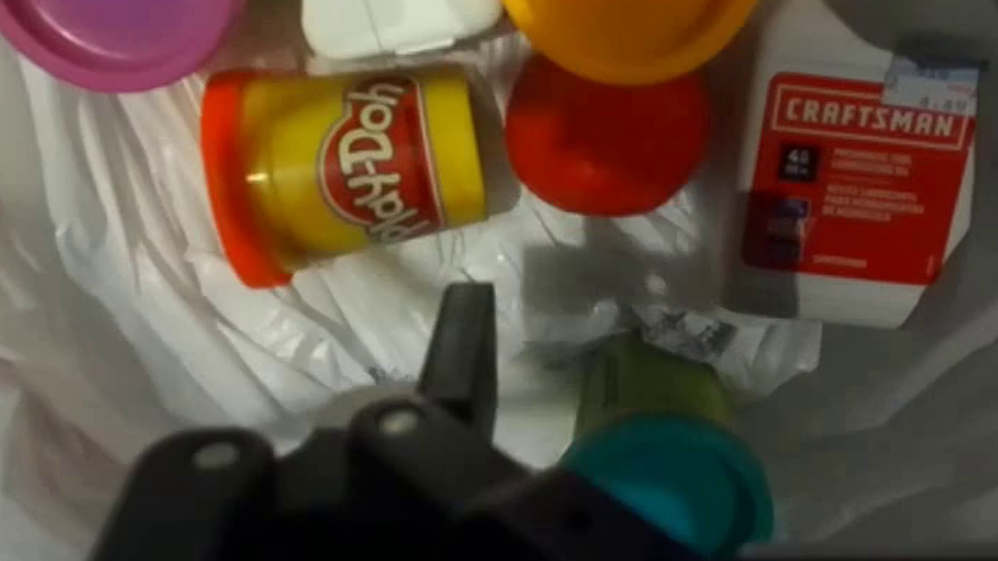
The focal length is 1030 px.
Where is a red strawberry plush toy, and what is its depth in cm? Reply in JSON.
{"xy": [609, 150], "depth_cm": 21.7}
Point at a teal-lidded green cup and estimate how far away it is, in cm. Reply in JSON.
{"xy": [680, 466], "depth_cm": 21.9}
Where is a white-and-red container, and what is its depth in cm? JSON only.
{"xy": [858, 180], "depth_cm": 22.1}
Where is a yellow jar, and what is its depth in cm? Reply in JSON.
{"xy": [379, 159], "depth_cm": 21.7}
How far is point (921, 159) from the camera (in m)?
0.220
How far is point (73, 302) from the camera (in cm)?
24.2
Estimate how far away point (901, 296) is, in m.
0.229
